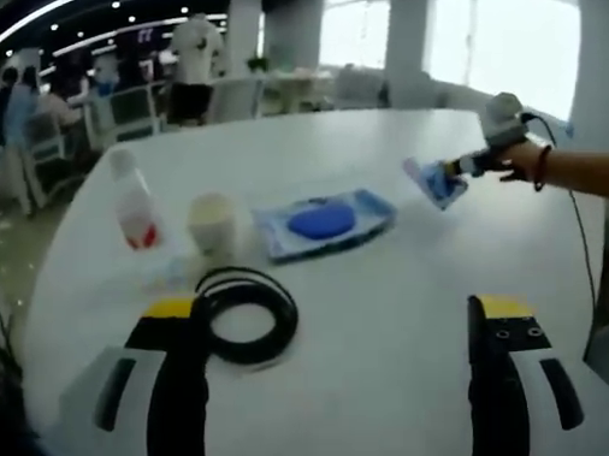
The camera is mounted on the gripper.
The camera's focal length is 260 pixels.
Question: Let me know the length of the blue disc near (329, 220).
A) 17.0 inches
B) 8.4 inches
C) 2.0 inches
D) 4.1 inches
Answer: D) 4.1 inches

